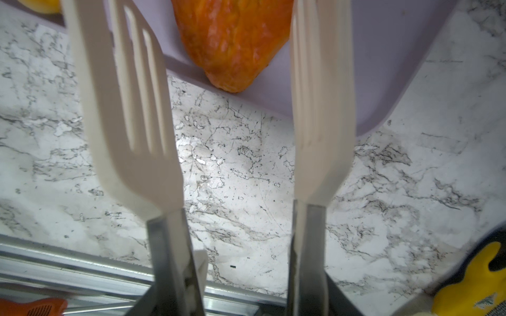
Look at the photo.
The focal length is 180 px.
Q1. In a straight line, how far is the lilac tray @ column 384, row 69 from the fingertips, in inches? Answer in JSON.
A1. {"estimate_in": 6.2}

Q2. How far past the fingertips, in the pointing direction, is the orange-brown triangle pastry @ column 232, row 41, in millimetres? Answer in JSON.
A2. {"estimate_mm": 41}

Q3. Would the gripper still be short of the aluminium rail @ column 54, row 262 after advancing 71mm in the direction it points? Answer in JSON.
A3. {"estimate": false}

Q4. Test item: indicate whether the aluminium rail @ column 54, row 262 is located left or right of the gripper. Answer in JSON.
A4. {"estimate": "left"}

